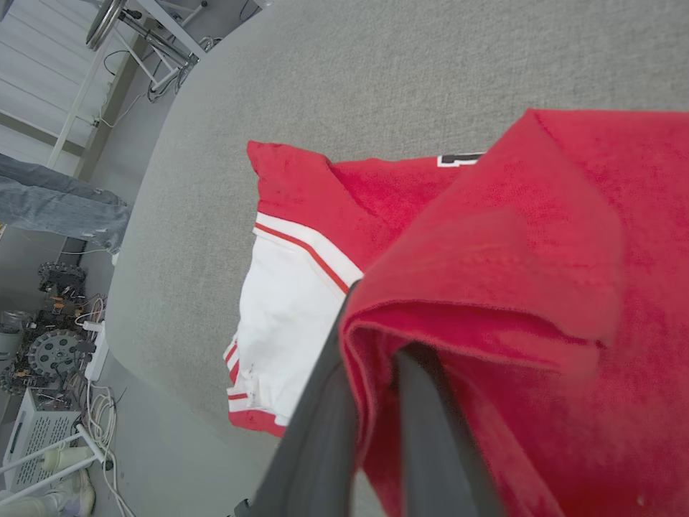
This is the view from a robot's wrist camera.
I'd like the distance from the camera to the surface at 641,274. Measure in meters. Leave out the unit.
0.111
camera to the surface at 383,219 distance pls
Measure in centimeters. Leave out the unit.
19.2
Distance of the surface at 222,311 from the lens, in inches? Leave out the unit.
12.2
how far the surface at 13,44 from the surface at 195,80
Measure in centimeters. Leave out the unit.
307.9
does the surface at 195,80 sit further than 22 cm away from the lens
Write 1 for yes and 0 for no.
1
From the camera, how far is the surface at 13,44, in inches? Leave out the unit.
95.8
